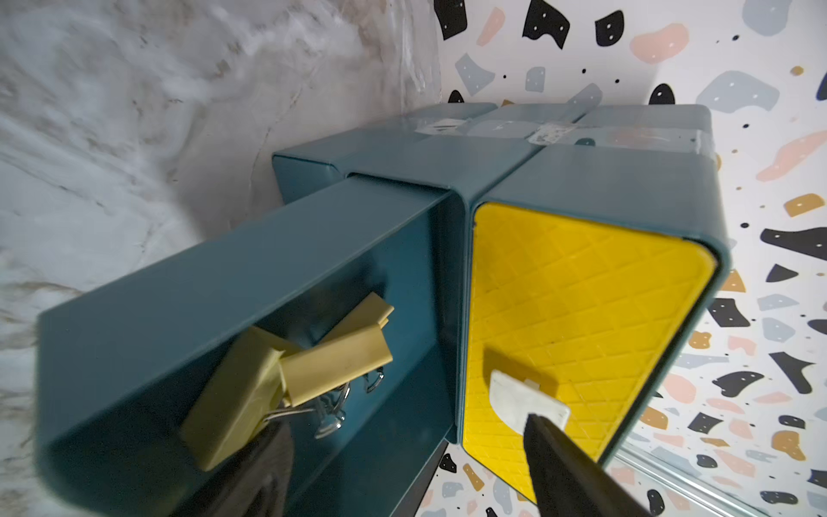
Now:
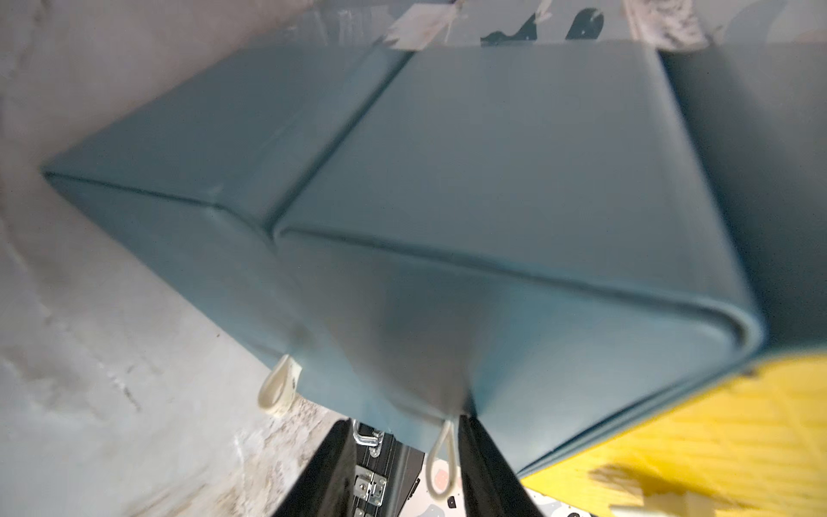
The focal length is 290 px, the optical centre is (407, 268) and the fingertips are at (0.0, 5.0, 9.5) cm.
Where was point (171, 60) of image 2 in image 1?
[326, 125]
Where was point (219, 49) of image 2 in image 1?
[349, 126]
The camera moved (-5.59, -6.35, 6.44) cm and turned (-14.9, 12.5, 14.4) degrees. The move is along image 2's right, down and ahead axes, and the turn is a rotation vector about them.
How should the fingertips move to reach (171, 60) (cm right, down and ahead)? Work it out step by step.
Same point in image 1: (326, 125)
Lens distortion: small, but non-square pixels can throw off triangulation
Depth by eye ≈ 9.7 cm
Right of the camera ≈ -7.9 cm
Down from the camera ≈ -6.6 cm
From the fingertips = (right, down, depth) - fingertips = (-7.9, -6.6, 9.7) - (0.0, 5.0, 9.5) = (-7.9, -11.6, 0.2) cm
Between the fingers? no
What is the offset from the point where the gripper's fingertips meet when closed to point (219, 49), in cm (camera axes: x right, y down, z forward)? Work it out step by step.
Same point in image 1: (349, 126)
Lens distortion: small, but non-square pixels can throw off triangulation
Depth by eye ≈ 11.1 cm
Right of the camera ≈ -7.2 cm
Down from the camera ≈ -7.9 cm
From the fingertips = (right, down, depth) - fingertips = (-7.2, -7.9, 11.1) - (0.0, 5.0, 9.5) = (-7.2, -12.9, 1.6) cm
Between the fingers? no
